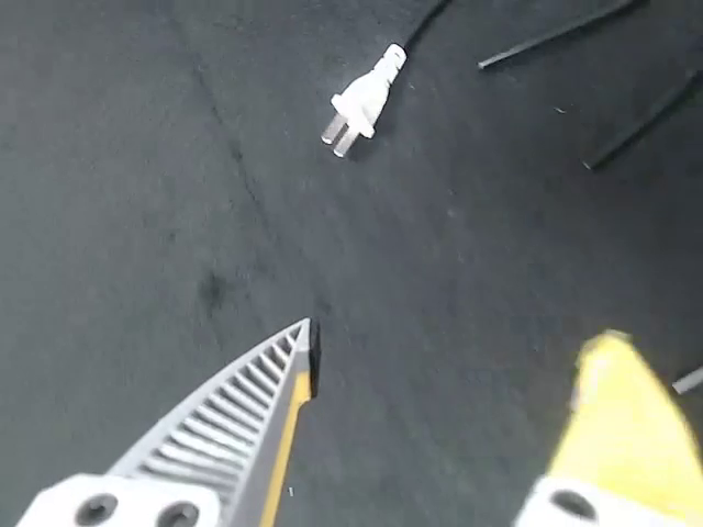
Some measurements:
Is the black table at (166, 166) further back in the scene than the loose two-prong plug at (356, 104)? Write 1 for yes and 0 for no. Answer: 1
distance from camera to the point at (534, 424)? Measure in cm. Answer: 20.7 cm.
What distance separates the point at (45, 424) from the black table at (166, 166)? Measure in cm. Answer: Best guess: 17.2 cm.
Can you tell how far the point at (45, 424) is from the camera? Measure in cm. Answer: Roughly 29.8 cm from the viewpoint.
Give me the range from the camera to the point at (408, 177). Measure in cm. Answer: Looks like 22.5 cm.
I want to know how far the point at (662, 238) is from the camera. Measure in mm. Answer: 192 mm.
